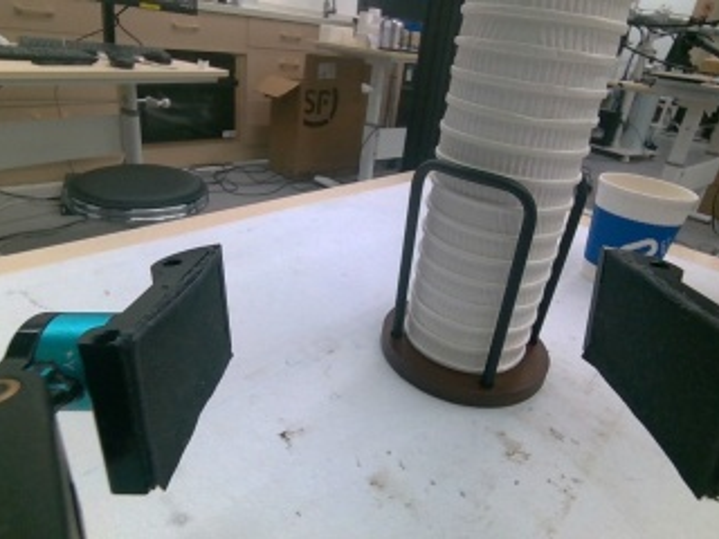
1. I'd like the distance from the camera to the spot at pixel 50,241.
6 ft
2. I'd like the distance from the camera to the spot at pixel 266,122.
9 ft
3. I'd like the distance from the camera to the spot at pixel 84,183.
4 ft
